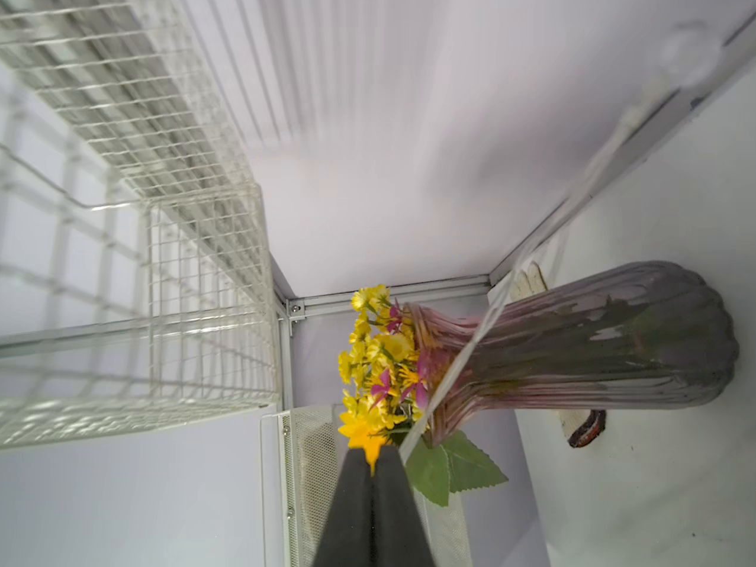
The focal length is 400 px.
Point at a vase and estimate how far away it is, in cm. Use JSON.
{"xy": [622, 340], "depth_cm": 27.5}
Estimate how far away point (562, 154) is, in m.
0.386
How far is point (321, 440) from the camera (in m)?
0.570
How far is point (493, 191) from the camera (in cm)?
44.1
